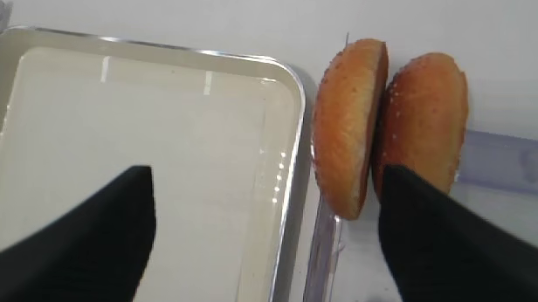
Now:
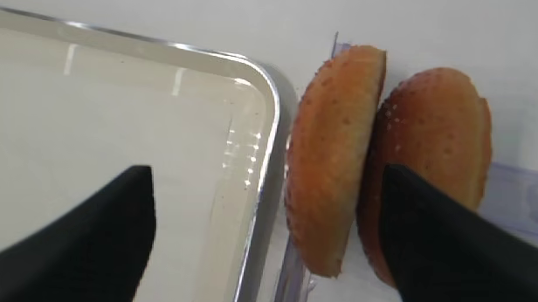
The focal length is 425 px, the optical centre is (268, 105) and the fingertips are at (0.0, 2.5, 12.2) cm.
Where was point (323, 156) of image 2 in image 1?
[338, 117]
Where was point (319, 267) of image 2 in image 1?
[342, 206]
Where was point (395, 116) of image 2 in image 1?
[395, 91]
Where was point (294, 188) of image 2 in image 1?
[318, 146]
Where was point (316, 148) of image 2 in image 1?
[333, 112]
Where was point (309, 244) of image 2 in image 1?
[333, 188]
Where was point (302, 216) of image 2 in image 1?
[326, 165]
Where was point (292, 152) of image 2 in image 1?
[315, 120]
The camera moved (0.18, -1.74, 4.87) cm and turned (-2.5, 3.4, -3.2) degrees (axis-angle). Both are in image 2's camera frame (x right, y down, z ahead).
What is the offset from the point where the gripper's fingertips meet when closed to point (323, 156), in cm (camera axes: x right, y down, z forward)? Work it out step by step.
Match in image 1: (338, 117)
Lens distortion: small
Corrected for the turn = (338, 117) rotated by (2.5, -3.4, 3.2) degrees = (312, 102)
Parallax in y = 102 - 156 = -54 px
Pixels from centre = 102 - 105 = -3 px
Depth = (focal length · move down - pixels from centre · move ahead) / parallax = (425 · (-1.74) - (-3) · 4.87) / (-54) = (-739.5 - (-14.61)) / (-54) = -724.89 / (-54) = 13.4 cm
Right of the camera = (x - centre x) · depth / focal length = (323 - 268) · 13.4 / 425 = 1.7 cm
Down from the camera = (y - centre y) · depth / focal length = (156 - 105) · 13.4 / 425 = 1.6 cm
From the fingertips = (right, down, depth) - fingertips = (1.7, 1.6, 13.4) - (0.0, 2.5, 12.2) = (1.7, -0.9, 1.2) cm
Would the fingertips close on that exact spot? maybe
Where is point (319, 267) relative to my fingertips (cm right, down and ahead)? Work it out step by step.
Match in image 1: (342, 206)
Lens distortion: small
Corrected for the turn = (342, 206) rotated by (2.5, -3.4, 3.2) degrees = (311, 189)
Parallax in y = 189 - 267 = -78 px
Pixels from centre = 189 - 105 = 84 px
Depth = (focal length · move down - pixels from centre · move ahead) / parallax = (425 · (-1.74) - 84 · 4.87) / (-78) = (-739.5 - 409.08) / (-78) = -1148.58 / (-78) = 14.7 cm
Right of the camera = (x - centre x) · depth / focal length = (319 - 268) · 14.7 / 425 = 1.8 cm
Down from the camera = (y - centre y) · depth / focal length = (267 - 105) · 14.7 / 425 = 5.6 cm
From the fingertips = (right, down, depth) - fingertips = (1.8, 5.6, 14.7) - (0.0, 2.5, 12.2) = (1.8, 3.1, 2.5) cm
Would the fingertips close on that exact spot? no
